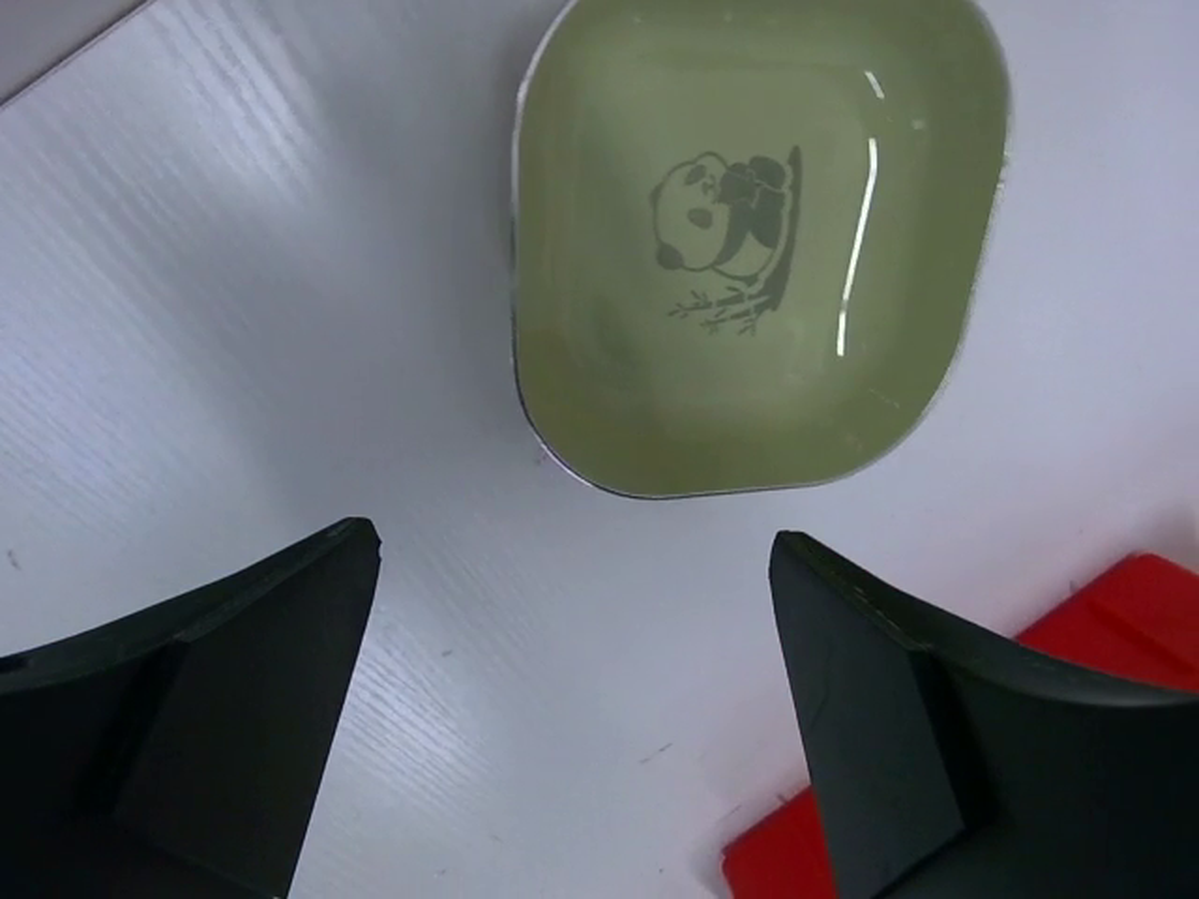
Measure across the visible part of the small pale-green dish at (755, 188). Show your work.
Physical size: about 13.6 cm
Opposite edges: (518, 248), (982, 248)
Apparent size = 982 - 518 = 464 px
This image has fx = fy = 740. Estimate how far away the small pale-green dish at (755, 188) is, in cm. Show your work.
Depth = focal length * physical size / apparent size = 740 * 13.6 / 464 = 21.7 cm
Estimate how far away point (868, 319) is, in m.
0.238
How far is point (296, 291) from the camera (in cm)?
20.4
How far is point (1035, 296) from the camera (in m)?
0.276
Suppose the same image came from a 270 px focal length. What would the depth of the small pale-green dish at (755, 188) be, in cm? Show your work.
Depth = focal length * physical size / apparent size = 270 * 13.6 / 464 = 7.9 cm
